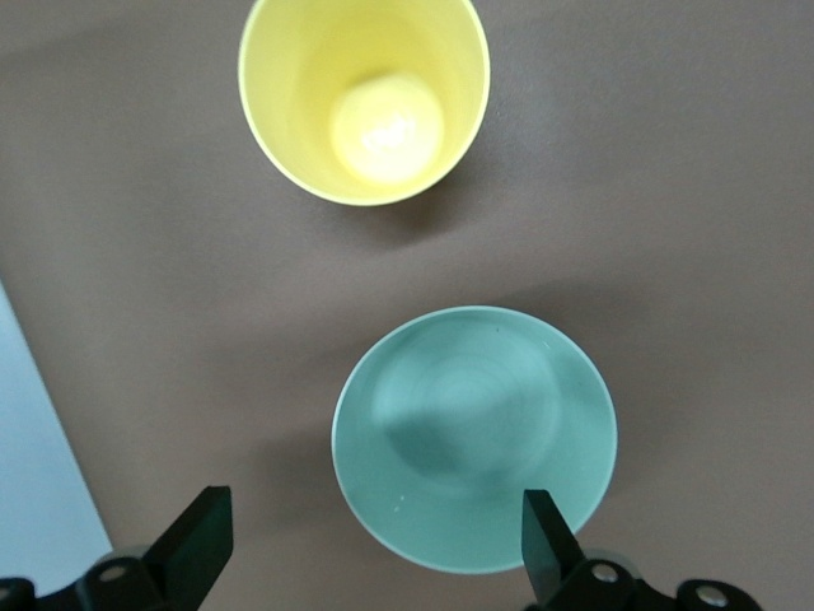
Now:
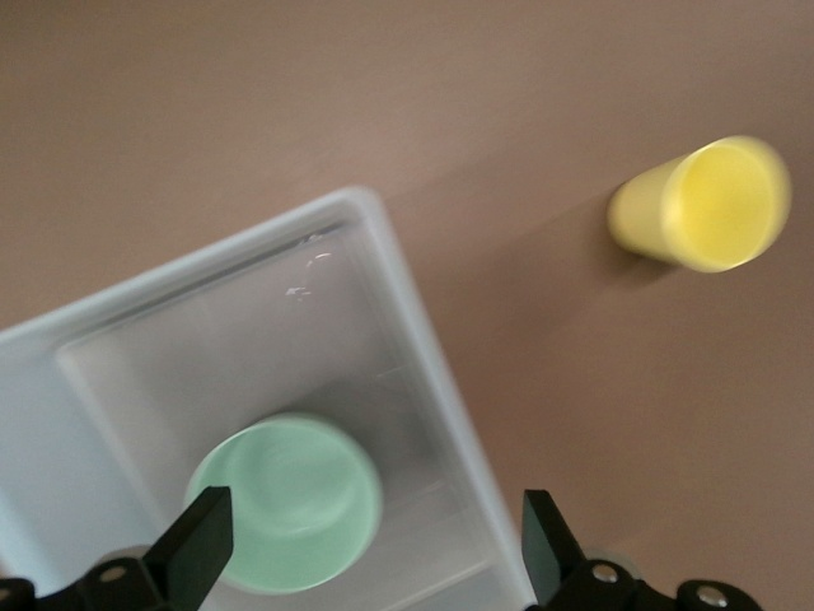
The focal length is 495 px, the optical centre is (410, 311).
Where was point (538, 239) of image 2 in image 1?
[188, 166]
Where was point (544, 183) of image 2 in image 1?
[199, 77]
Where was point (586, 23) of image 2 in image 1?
out of view
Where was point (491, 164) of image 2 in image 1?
[114, 38]
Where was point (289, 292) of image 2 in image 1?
out of view
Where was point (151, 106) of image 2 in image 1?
out of view
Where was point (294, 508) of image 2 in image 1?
out of view
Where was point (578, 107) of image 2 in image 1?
out of view
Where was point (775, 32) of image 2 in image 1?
out of view
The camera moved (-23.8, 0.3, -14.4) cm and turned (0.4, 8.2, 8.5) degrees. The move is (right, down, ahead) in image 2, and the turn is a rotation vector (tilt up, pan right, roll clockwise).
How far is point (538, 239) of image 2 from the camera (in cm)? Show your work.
In image 1: (188, 166)
Lens distortion: small
Without the rotation = (188, 166) rotated by (-0.4, -8.2, -8.5) degrees = (76, 201)
Parallax in x = 76 - 538 = -462 px
Pixels from centre = 76 - 410 = -334 px
Depth = (focal length · move right - pixels from centre · move ahead) / parallax = (495 · (-23.8) - (-334) · (-14.4)) / (-462) = (-11781 - 4809.6) / (-462) = -16590.6 / (-462) = 35.9 cm
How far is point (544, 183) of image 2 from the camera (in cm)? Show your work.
In image 1: (199, 77)
Lens distortion: small
Without the rotation = (199, 77) rotated by (-0.4, -8.2, -8.5) degrees = (74, 104)
Parallax in x = 74 - 544 = -470 px
Pixels from centre = 74 - 410 = -336 px
Depth = (focal length · move right - pixels from centre · move ahead) / parallax = (495 · (-23.8) - (-336) · (-14.4)) / (-470) = (-11781 - 4838.4) / (-470) = -16619.4 / (-470) = 35.4 cm
